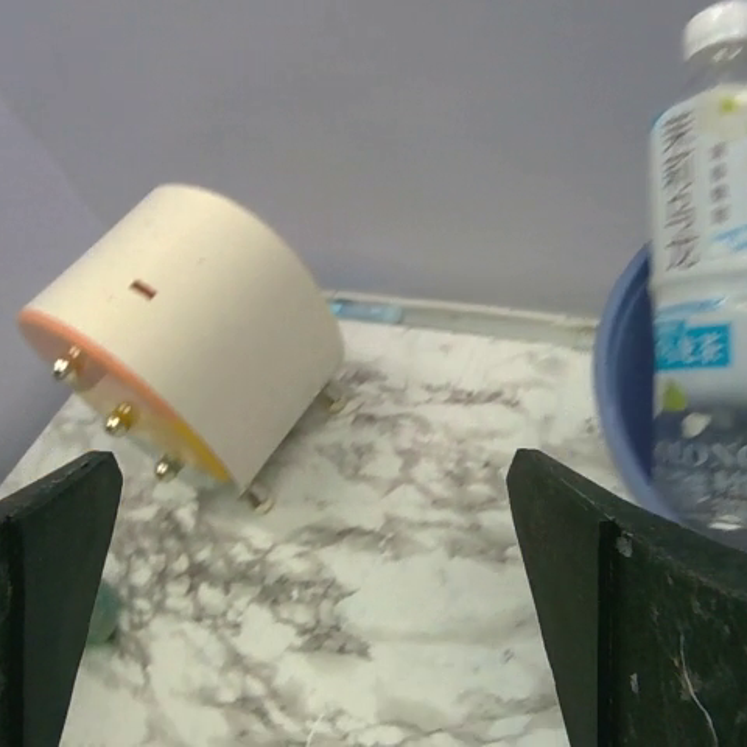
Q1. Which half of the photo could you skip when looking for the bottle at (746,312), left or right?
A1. left

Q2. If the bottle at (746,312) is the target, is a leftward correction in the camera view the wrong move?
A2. yes

